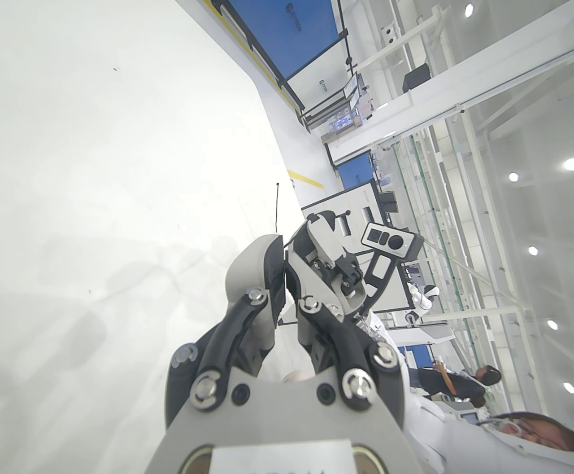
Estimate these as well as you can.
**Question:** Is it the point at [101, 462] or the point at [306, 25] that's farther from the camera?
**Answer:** the point at [306, 25]

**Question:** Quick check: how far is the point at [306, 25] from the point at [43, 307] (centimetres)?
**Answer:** 262.2 cm

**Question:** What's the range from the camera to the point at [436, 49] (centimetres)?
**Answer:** 286.8 cm

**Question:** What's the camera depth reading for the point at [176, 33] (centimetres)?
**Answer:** 31.0 cm

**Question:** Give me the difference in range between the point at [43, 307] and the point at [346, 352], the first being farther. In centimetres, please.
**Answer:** 5.9 cm

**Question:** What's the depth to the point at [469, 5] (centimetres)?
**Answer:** 254.7 cm

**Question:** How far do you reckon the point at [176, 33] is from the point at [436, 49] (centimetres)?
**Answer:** 425.3 cm

